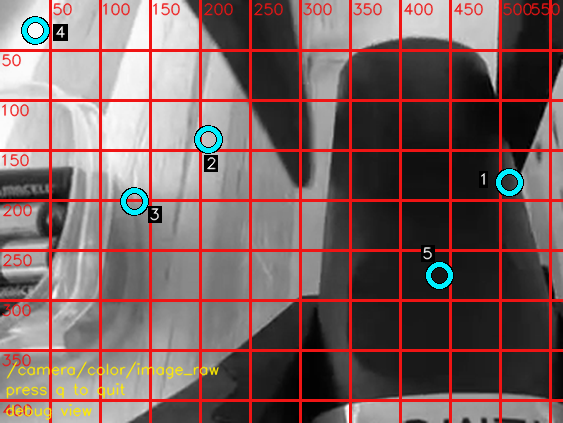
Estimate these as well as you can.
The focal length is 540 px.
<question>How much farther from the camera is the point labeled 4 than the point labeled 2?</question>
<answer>About 2.8 inches further away.</answer>
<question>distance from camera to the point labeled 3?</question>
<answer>Close to 8.5 inches.</answer>
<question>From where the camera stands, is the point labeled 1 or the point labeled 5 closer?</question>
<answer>The point labeled 5 is the nearer one.</answer>
